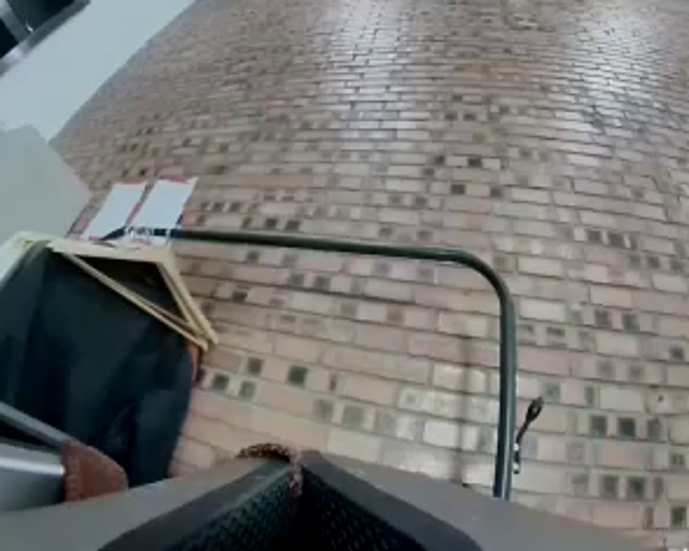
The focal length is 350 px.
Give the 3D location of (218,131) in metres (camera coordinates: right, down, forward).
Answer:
(-0.544, -0.635, 1.417)

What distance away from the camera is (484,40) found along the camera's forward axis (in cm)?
152.9

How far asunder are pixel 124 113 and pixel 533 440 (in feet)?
7.928

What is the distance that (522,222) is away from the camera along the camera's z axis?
951mm

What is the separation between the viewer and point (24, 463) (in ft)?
0.307

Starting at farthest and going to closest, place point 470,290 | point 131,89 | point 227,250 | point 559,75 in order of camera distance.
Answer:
point 131,89 > point 559,75 > point 227,250 > point 470,290

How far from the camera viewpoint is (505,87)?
1.297 m

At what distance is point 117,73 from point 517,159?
9.398 ft

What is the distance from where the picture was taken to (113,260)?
0.721m

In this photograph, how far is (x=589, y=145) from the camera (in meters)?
1.072

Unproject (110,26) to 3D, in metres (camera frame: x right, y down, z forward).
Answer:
(-1.837, -2.038, 2.124)

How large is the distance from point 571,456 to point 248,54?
2.305 meters

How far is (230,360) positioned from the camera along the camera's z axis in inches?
33.60

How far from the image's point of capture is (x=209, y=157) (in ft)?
4.345

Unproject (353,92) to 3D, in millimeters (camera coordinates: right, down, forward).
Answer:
(51, -781, 1408)

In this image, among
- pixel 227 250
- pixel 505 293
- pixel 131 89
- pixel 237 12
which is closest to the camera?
pixel 505 293

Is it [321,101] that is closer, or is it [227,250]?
[227,250]

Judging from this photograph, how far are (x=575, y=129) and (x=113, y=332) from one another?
156.1 centimetres

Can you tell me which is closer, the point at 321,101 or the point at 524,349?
the point at 524,349

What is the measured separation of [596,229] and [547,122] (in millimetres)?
493

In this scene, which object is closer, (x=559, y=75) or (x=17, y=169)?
(x=17, y=169)

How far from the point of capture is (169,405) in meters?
0.729

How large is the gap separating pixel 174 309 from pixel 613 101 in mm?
1752
